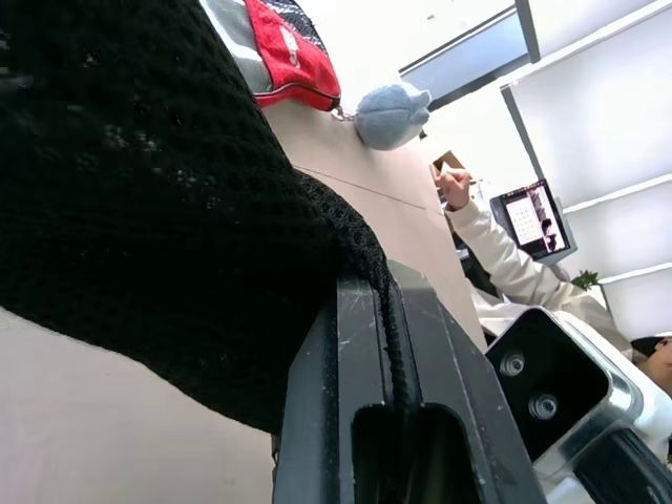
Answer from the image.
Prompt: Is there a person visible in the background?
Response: Yes, there is.

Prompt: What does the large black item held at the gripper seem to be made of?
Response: Mesh fabric.

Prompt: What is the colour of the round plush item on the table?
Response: Light blue.

Prompt: Measure how much further back point (527, 404) is relative to point (376, 305). Use centimeters. A rough figure will do.
Response: Just about 6 cm.

Prompt: depth of point (311, 60) relative to point (162, 166), how much more
Use centimeters. A rough figure will do.
Response: Point (311, 60) sits 30 cm further back.

Prompt: Estimate the camera's range to point (292, 93). Use centimeters. A rough figure will do.
Response: Roughly 34 cm from the viewpoint.

